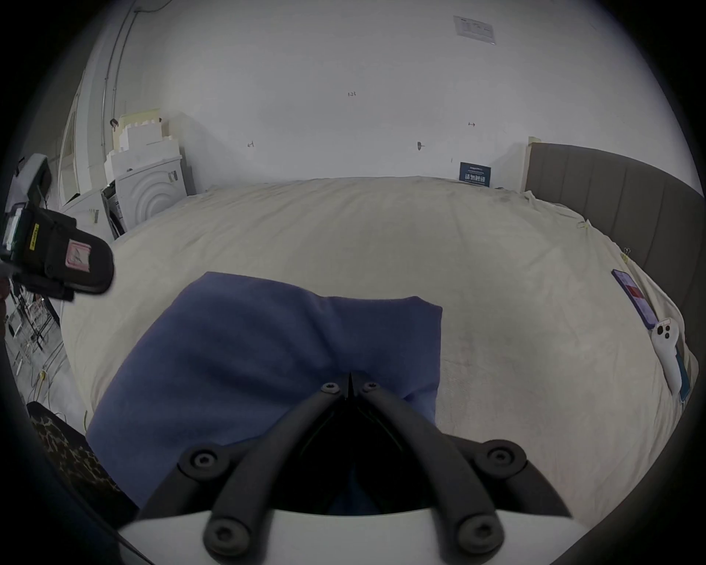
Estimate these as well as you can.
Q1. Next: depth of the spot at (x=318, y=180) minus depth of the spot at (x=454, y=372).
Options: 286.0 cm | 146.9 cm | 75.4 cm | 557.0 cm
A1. 75.4 cm

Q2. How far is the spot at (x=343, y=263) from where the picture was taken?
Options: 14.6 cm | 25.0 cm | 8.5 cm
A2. 25.0 cm

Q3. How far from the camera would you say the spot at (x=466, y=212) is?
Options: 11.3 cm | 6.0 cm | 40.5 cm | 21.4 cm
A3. 40.5 cm

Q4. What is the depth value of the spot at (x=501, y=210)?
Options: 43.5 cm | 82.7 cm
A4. 43.5 cm

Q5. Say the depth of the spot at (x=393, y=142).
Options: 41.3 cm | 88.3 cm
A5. 88.3 cm

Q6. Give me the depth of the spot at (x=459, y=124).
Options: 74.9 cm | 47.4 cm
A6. 74.9 cm

